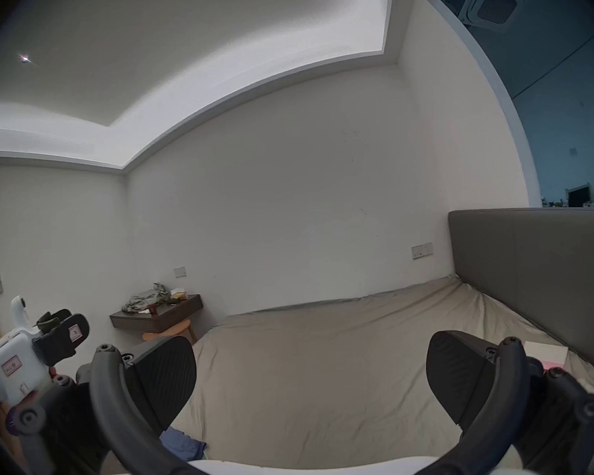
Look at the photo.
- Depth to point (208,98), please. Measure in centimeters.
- 161.9 centimeters
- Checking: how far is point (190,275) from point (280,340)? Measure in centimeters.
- 121.8 centimeters
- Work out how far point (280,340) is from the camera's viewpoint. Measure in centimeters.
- 115.6 centimeters
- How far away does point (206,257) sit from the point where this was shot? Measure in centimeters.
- 180.1 centimeters
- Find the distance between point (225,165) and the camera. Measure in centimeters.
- 168.1 centimeters
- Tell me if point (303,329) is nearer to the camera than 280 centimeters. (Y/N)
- Y
